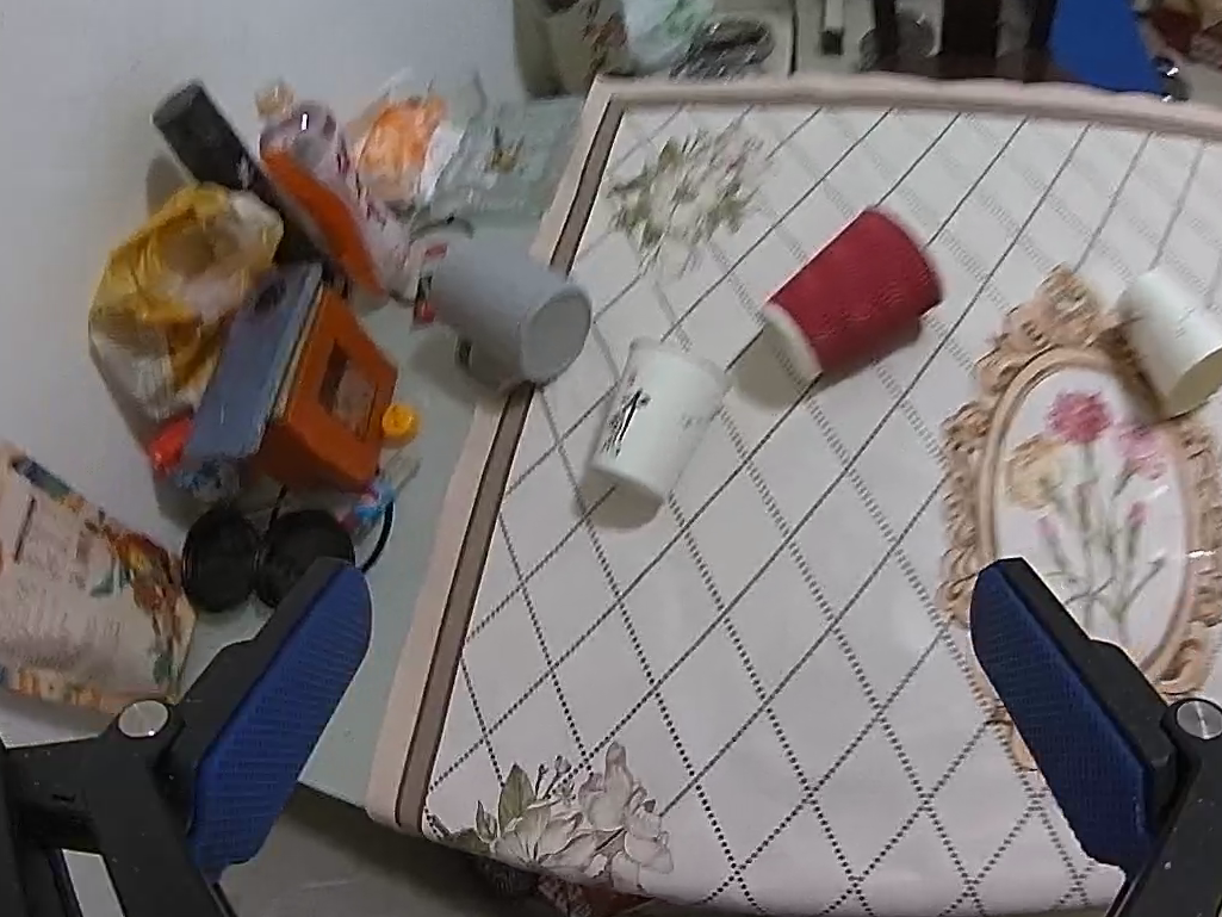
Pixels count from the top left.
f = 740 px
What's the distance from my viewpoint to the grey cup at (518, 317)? 50.4 cm or so.
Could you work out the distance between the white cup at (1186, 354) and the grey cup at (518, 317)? About 46.5 cm.
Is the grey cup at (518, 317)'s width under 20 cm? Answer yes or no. Yes.
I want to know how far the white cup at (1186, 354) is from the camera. It's roughly 40.3 cm from the lens.
